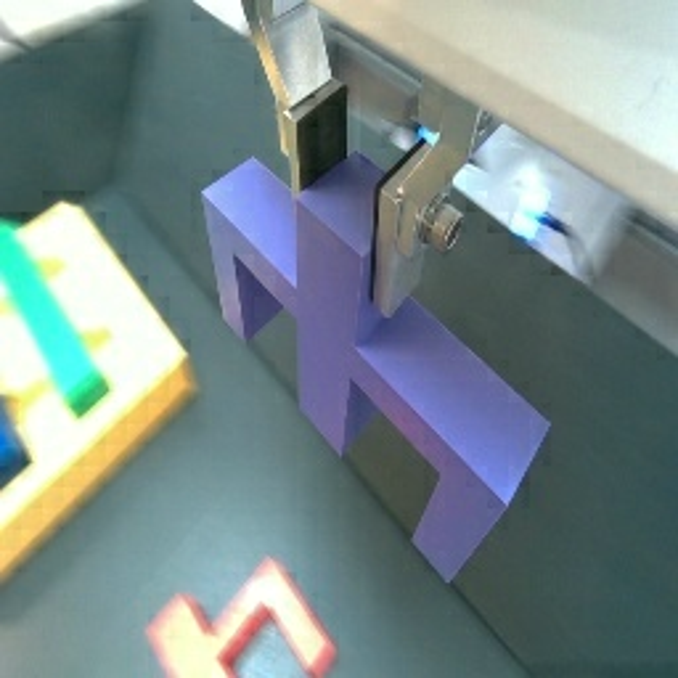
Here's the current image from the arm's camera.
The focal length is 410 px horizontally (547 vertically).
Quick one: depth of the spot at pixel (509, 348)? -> 12.5 inches.
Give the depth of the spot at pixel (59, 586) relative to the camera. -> 13.7 inches.
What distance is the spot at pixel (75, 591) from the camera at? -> 13.7 inches.
